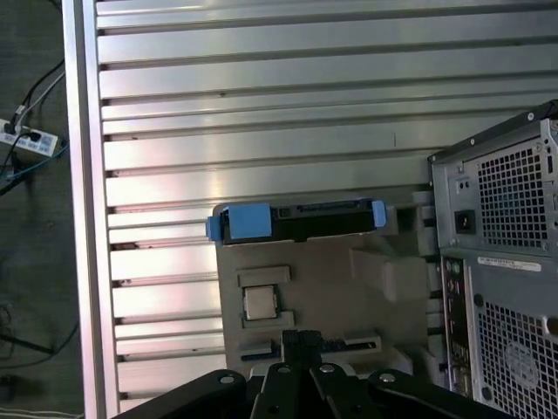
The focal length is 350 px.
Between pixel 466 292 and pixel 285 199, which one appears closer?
pixel 466 292

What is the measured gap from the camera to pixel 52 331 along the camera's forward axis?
3.858 ft

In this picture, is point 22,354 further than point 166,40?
Yes

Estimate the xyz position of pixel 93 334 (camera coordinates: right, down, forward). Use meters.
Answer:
(-0.198, 0.131, 0.369)

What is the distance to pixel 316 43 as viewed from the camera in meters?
0.39

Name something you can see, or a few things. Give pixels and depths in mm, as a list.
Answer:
- small square chip [259, 302]: 357 mm

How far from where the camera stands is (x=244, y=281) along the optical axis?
35.9 cm

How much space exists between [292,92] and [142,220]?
217 mm

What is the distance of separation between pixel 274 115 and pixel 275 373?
1.040 ft

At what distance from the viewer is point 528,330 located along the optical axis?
24.7cm

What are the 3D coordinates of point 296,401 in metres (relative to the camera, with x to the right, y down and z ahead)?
(0.005, 0.051, 0.094)

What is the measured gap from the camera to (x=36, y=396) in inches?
45.96

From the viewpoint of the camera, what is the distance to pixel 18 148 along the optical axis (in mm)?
1189

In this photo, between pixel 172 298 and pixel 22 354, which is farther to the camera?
pixel 22 354

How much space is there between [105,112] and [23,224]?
1.07 m

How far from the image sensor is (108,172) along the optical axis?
0.38 metres

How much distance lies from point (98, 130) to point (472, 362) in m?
0.45

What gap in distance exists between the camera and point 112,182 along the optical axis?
37.7 centimetres
